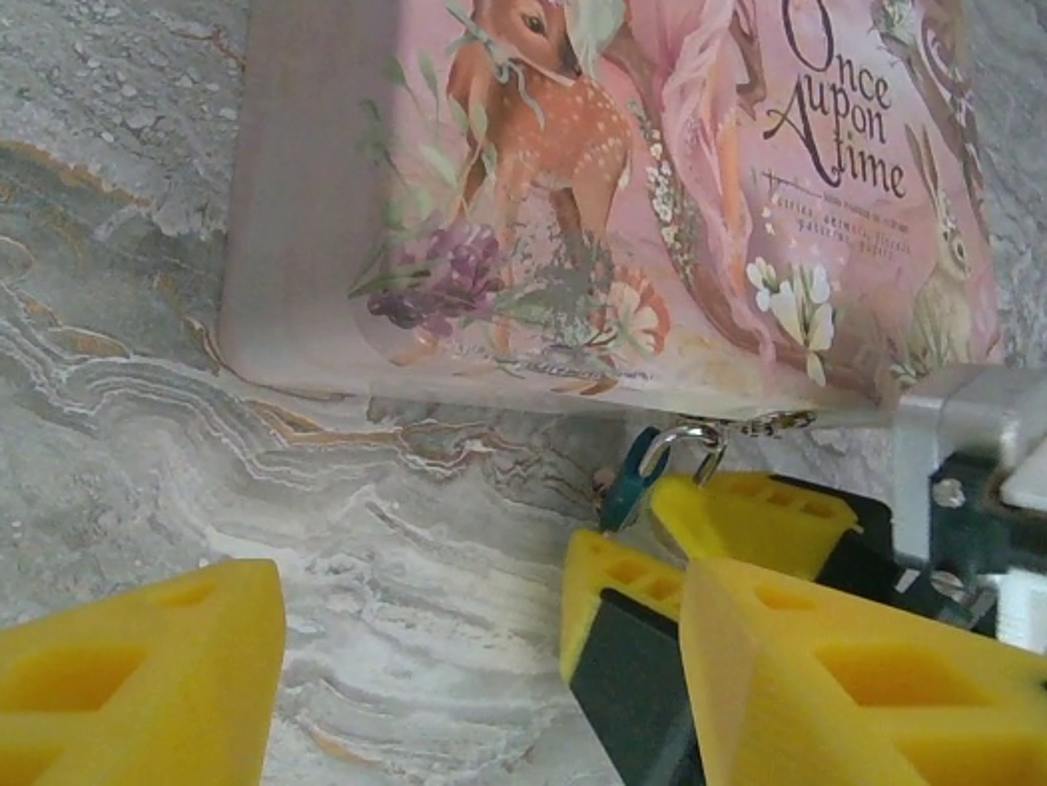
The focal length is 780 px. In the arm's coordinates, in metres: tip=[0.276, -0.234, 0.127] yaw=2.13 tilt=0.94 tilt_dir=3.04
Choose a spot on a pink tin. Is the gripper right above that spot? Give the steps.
Pink tin: at (621, 108)
Where the gripper would land: (158, 548)
Error right in the image ≈ 0.056 m
Error up in the image ≈ 0.090 m
Image right, in the arm's axes = (cos(yaw), sin(yaw)) = (cos(2.13), sin(2.13)) = (-0.531, 0.848)
Image up, in the arm's axes = (-sin(yaw), cos(yaw)) = (-0.848, -0.531)
Move = error right × image right + error up × image up = 0.056 × (-0.531, 0.848) + 0.090 × (-0.848, -0.531) = (-0.106, 0.000) m
Target = tip + move = (0.276, -0.234) + (-0.106, 0.000) = (0.170, -0.234) m
Distance to move = √((-0.106)² + 0.000²) = 0.106 m
Lined up (within 0.02 m)? 0.106 ≥ 0.02, so no
